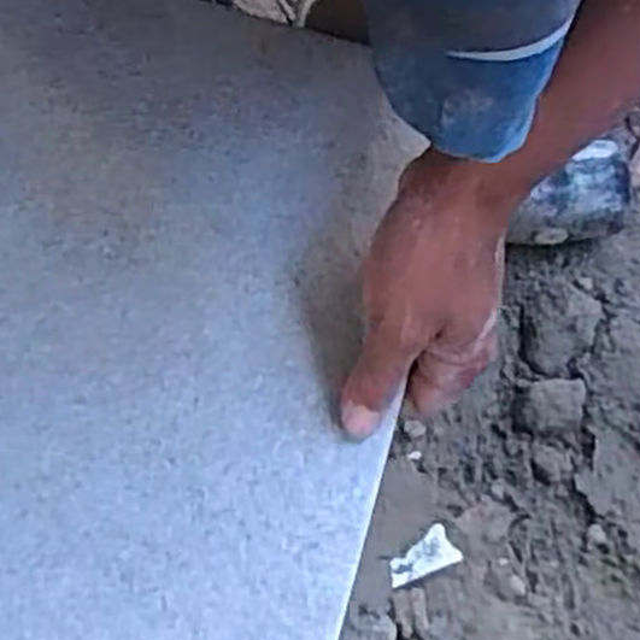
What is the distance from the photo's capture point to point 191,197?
0.512 meters

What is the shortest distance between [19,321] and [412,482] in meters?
0.236

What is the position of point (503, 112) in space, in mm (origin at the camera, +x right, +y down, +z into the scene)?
(54, -63, 295)

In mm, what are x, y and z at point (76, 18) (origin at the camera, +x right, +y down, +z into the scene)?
(-143, -178, 535)

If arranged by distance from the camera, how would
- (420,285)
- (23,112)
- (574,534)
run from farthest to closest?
(574,534) → (23,112) → (420,285)

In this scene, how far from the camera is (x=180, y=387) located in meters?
0.483

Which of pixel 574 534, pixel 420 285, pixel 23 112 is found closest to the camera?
pixel 420 285

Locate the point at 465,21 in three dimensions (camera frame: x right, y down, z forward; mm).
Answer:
(42, -87, 278)

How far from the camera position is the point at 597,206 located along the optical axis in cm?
57.5

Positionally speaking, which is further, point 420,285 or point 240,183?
point 240,183

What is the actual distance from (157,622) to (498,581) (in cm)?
19.3

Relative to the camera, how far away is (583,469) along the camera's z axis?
0.575 m

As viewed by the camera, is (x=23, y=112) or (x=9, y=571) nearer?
(x=9, y=571)

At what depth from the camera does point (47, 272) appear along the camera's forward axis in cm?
49.1

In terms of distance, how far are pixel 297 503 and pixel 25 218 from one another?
20.2 centimetres

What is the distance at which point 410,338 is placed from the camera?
0.450 m

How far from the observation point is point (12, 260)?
1.610 feet

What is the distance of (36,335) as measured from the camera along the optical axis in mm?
482

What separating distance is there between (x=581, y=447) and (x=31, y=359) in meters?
0.308

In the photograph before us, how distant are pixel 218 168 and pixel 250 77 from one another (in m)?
0.058

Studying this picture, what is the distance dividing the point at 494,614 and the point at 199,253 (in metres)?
0.242

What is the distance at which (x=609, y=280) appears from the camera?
0.606 metres
